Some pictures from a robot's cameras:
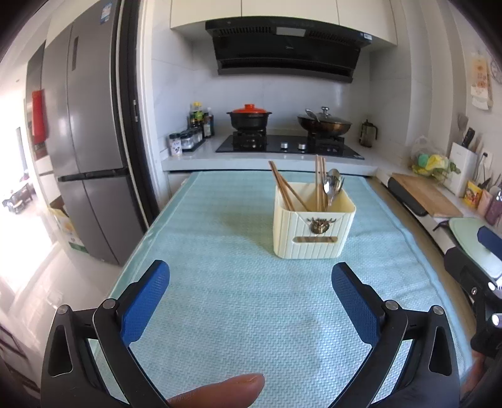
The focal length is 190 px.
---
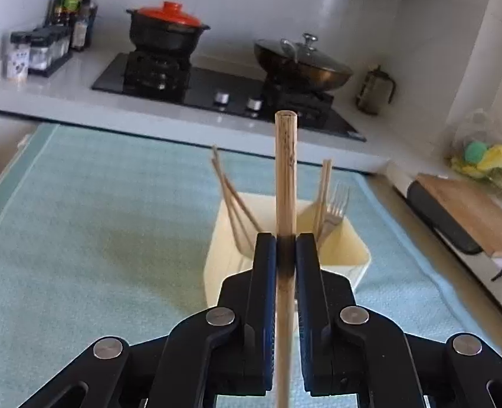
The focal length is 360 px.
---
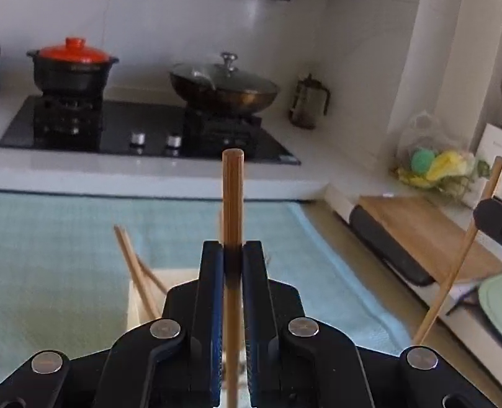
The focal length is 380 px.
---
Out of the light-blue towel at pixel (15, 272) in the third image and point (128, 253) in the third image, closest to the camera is point (128, 253) in the third image.
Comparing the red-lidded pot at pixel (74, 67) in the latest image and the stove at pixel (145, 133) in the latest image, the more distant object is the stove.
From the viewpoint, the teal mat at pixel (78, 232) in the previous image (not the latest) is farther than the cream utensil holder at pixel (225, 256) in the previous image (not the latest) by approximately 8.9 centimetres.
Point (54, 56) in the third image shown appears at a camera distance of 77.8 centimetres.
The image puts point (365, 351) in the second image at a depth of 6.6 centimetres.
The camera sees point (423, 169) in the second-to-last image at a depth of 91.4 centimetres.
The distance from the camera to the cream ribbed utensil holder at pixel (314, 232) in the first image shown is 35.8 centimetres.
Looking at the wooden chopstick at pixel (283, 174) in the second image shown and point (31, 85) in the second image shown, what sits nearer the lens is the wooden chopstick at pixel (283, 174) in the second image shown.
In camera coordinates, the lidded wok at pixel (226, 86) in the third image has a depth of 91.5 centimetres.
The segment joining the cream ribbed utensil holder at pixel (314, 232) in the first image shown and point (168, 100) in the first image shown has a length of 92.3 centimetres.
